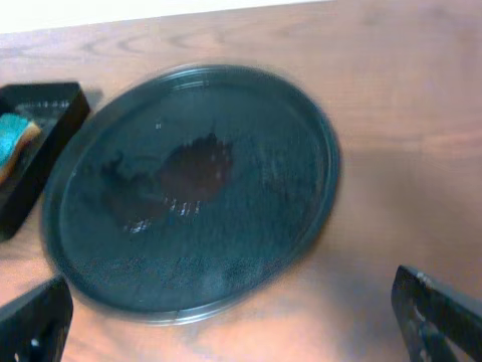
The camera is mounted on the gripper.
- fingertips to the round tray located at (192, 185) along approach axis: 27.7 centimeters
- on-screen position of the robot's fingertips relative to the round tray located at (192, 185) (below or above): below
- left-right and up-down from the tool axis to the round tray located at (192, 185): 3.7 centimeters to the left, 9.6 centimeters down
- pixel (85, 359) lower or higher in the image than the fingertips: lower
